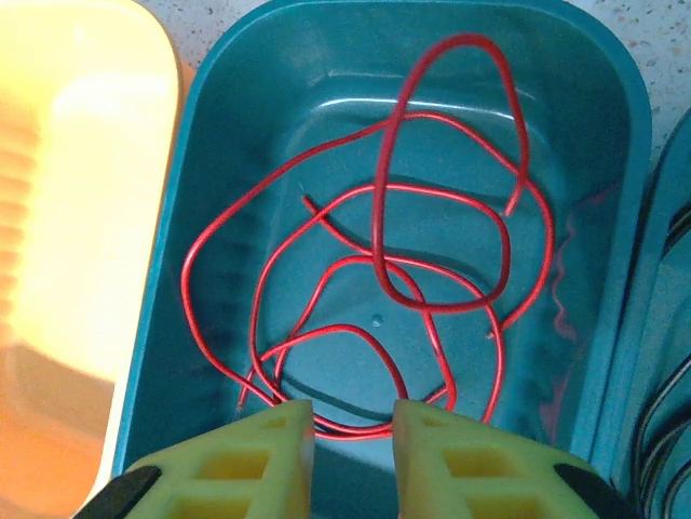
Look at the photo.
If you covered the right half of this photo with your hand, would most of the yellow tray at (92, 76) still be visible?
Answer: Yes.
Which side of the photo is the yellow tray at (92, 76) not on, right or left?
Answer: Right.
